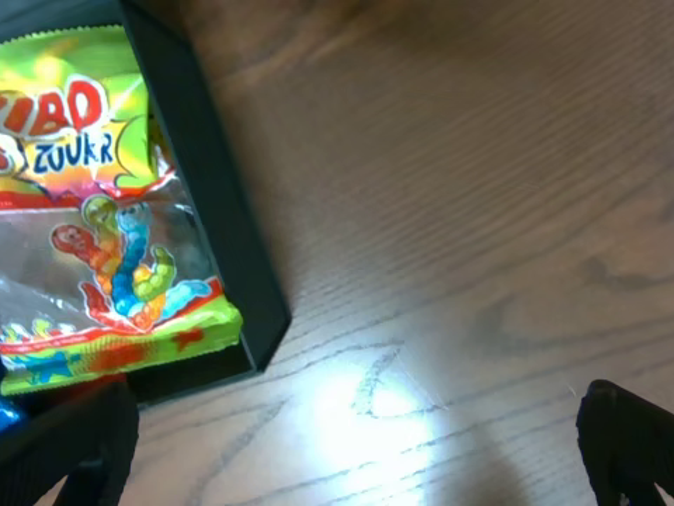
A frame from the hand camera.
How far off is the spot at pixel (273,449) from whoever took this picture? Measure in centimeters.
Looks like 30.9 cm.
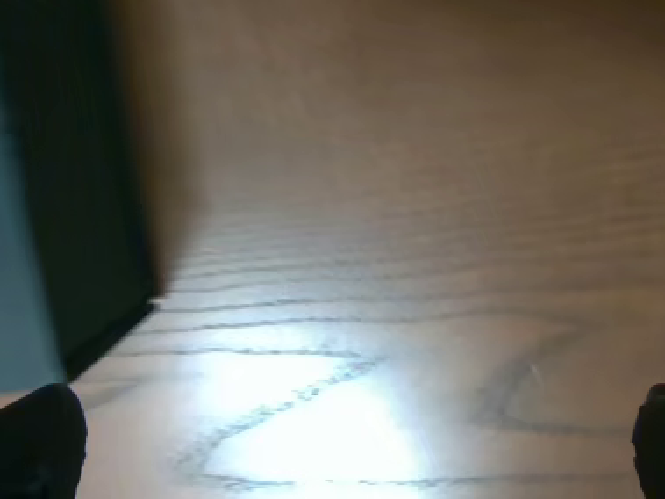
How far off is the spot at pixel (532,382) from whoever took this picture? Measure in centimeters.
Looks like 25.1 cm.
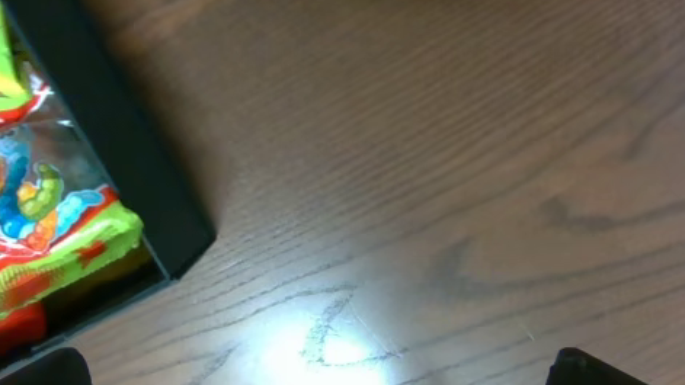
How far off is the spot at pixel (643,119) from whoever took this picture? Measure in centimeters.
Looks like 27.8 cm.
